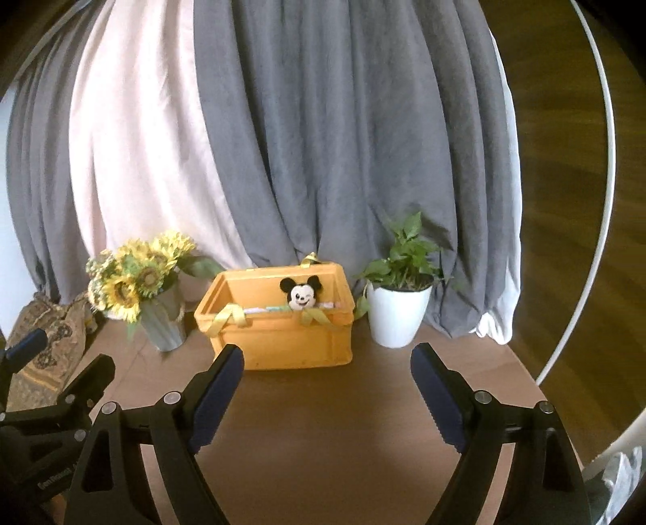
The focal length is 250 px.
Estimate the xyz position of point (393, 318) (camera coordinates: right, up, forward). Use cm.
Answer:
(13.3, -8.3, 47.5)

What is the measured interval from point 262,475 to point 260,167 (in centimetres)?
55.0

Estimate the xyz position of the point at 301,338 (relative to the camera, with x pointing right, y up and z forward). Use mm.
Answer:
(-45, -113, 443)

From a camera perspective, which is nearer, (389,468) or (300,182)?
(389,468)

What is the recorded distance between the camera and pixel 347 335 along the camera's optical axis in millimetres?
471

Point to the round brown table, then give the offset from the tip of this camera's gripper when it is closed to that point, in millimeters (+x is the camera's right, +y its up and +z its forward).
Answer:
(323, 424), offset (-6, -209, 232)

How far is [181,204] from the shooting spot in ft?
1.602

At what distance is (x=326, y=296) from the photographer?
59.3 centimetres

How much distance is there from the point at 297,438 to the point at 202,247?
474mm

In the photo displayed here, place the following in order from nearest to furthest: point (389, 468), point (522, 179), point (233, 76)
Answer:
point (389, 468)
point (233, 76)
point (522, 179)

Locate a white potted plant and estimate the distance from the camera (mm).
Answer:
(399, 299), 444 mm

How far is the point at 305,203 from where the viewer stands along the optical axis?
21.00 inches

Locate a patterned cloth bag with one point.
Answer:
(62, 349)

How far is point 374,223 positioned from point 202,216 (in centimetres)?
41.4

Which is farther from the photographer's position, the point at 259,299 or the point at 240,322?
the point at 259,299

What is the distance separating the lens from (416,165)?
0.431m

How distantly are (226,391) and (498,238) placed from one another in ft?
1.682

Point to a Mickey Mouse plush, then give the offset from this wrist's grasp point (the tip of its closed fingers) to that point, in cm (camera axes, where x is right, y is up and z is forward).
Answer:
(300, 295), offset (-5.6, -0.4, 39.5)

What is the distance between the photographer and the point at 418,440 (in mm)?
319

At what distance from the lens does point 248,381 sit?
0.442 meters

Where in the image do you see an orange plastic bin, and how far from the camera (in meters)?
(282,339), 0.441 meters

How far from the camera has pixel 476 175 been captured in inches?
14.33
